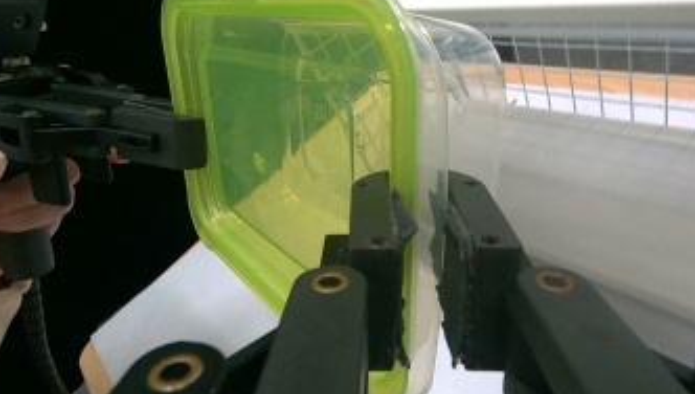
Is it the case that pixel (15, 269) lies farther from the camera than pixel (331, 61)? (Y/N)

Y

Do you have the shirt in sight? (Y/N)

N

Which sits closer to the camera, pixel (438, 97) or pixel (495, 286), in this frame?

pixel (495, 286)

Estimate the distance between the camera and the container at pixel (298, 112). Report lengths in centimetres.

18.6 centimeters

